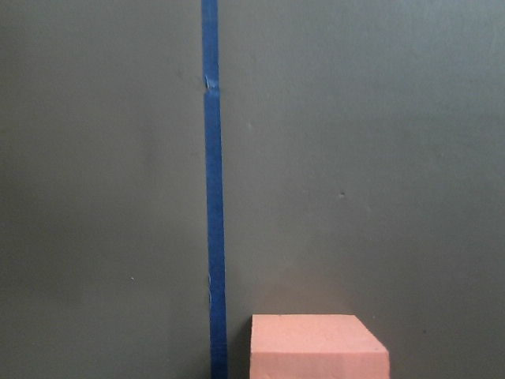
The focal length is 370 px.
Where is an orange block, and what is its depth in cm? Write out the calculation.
Position in the image: (293, 347)
Edges: (251, 346), (383, 346)
Span in the image = 383 - 251 = 132 px
True span ≈ 5.9 cm
Depth = focal length · true span / span in the image = 370 · 5.9 / 132 = 16.5 cm
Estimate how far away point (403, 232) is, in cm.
22.0
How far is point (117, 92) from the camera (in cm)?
22.3
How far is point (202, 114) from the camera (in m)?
0.223
